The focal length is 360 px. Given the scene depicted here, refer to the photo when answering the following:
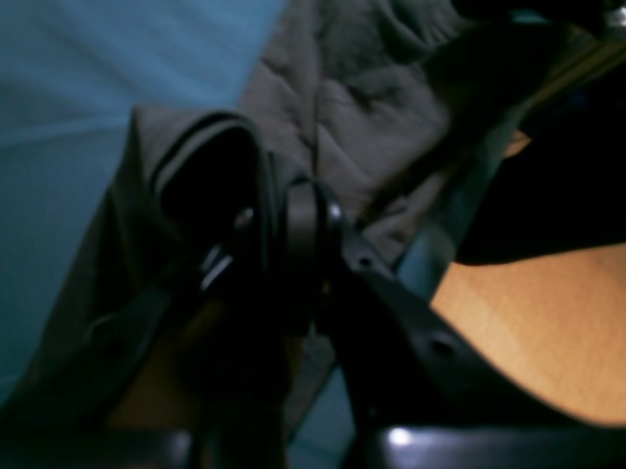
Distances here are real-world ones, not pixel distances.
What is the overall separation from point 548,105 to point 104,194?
2.680ft

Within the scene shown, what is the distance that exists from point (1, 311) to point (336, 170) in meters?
0.201

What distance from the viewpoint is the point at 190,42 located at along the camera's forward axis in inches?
9.51

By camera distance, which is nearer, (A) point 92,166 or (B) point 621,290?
(A) point 92,166

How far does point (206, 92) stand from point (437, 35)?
0.169 metres

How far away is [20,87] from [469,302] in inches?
46.33

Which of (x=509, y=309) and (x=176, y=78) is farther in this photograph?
(x=509, y=309)

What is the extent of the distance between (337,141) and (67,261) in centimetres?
17.3

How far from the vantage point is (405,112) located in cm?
23.8

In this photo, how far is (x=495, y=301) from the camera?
115.5 centimetres

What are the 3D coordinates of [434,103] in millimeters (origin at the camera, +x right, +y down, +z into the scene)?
(81, -88, 244)

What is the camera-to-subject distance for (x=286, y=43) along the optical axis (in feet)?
0.795

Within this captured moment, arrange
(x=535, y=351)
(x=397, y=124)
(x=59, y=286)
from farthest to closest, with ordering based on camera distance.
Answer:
1. (x=535, y=351)
2. (x=397, y=124)
3. (x=59, y=286)

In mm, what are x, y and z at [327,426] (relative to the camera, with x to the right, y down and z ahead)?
(8, 112, 205)

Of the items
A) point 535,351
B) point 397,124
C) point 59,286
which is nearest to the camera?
point 59,286

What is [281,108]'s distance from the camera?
0.232 meters

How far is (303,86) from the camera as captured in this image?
0.234 m

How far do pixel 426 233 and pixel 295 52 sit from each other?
154 millimetres

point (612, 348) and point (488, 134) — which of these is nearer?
point (488, 134)

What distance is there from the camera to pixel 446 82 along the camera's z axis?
0.825ft

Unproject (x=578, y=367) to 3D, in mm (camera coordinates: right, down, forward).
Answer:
(834, 422, 1170)

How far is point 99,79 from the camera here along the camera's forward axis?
217 mm

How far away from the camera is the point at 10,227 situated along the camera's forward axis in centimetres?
18.2
